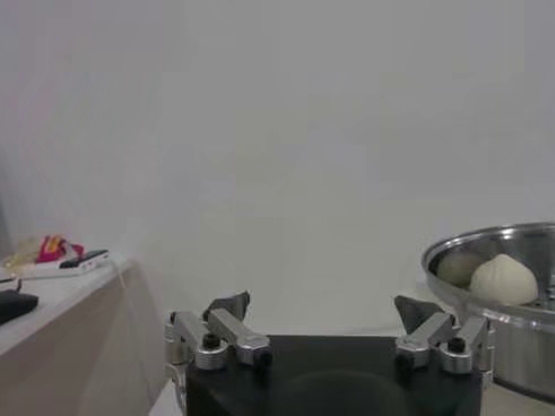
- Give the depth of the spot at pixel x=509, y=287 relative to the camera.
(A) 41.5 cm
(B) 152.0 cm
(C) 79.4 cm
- A
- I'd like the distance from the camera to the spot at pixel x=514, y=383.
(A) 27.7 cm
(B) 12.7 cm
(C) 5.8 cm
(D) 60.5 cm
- A
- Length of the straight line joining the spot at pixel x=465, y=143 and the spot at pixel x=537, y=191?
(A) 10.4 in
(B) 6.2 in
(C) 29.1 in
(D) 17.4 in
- B
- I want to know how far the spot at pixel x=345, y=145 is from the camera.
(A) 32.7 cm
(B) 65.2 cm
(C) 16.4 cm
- B
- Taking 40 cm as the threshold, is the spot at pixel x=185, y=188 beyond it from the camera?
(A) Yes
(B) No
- A
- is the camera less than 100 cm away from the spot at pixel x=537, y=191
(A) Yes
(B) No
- A
